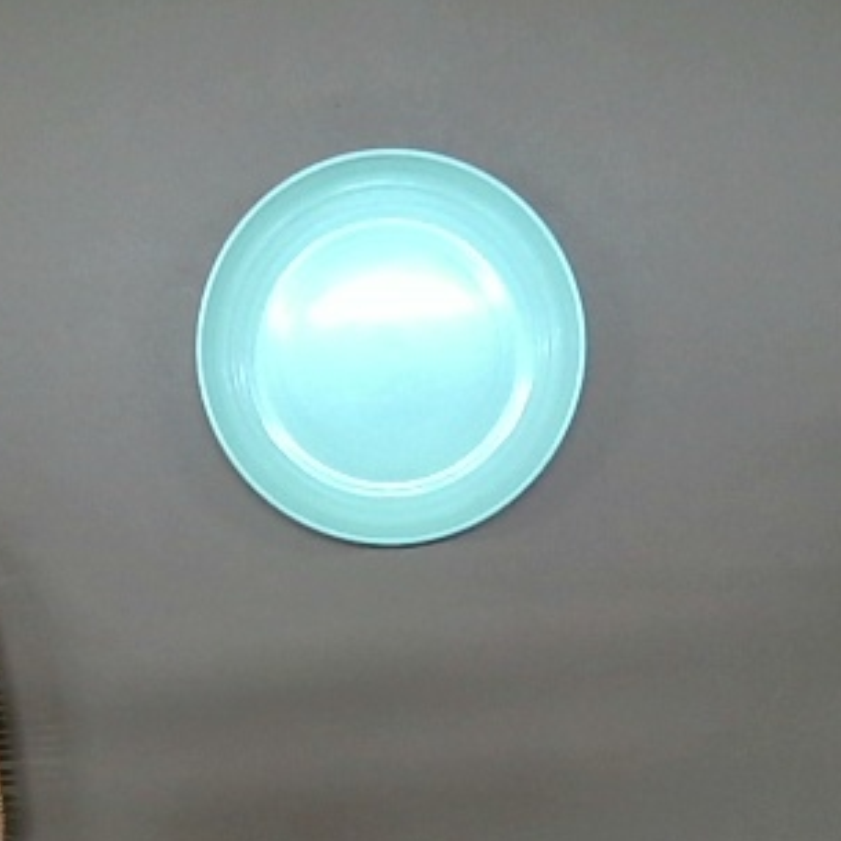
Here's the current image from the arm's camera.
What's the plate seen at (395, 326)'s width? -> 19.7 cm
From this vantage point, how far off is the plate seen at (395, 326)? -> 56.0 cm
